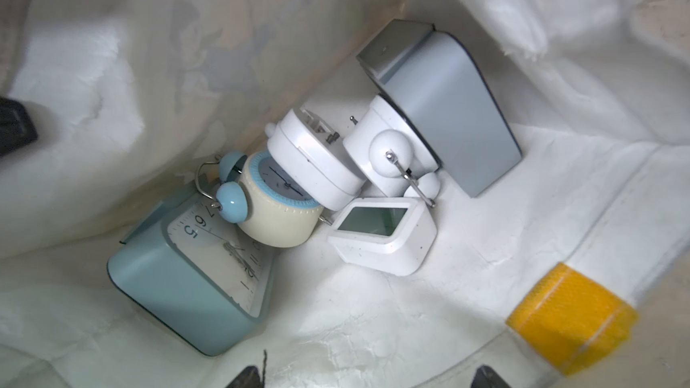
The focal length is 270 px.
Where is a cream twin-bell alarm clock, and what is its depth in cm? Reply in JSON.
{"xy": [274, 214], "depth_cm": 23.5}
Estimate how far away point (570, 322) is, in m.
0.124
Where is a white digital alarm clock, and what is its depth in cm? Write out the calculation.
Position in the image: (382, 239)
Opposite edges: (373, 269), (392, 197)
Size in pixels = √((392 − 373)² + (269 − 197)²) = 74 px
Actual size ≈ 5.6 cm
Depth = focal length × actual size ÷ size in pixels = 270 × 5.6 ÷ 74 = 20.4 cm
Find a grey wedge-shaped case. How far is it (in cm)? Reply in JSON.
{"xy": [446, 117], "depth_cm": 15.9}
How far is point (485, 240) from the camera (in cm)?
18.5
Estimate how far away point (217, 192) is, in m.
0.231
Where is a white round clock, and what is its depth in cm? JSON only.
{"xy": [316, 158], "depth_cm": 22.2}
